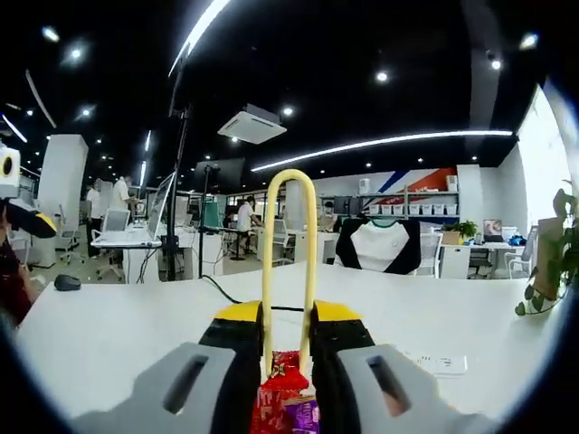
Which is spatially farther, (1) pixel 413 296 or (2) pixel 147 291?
(1) pixel 413 296

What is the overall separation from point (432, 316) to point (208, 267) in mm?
1909

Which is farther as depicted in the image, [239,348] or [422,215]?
[422,215]

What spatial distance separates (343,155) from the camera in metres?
4.623

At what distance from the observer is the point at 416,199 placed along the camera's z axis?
387.3 cm

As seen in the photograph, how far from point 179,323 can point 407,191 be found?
4783mm

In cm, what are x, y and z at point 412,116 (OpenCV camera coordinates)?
(217.1, -173.1, 243.0)

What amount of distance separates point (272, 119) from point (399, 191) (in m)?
3.662

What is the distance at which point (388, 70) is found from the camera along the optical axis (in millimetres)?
1632

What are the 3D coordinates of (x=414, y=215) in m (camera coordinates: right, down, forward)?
(2.944, -0.007, 3.702)

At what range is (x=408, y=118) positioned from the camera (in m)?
2.555

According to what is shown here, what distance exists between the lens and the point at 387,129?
10.110 feet

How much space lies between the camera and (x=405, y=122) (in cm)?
267.4

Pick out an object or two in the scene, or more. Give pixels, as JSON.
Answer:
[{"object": "table", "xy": [118, 334]}]

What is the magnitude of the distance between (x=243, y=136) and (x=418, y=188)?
13.965ft

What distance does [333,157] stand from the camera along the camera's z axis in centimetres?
480.7

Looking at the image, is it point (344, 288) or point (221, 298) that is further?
point (344, 288)

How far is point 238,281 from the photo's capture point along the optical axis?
0.610 m
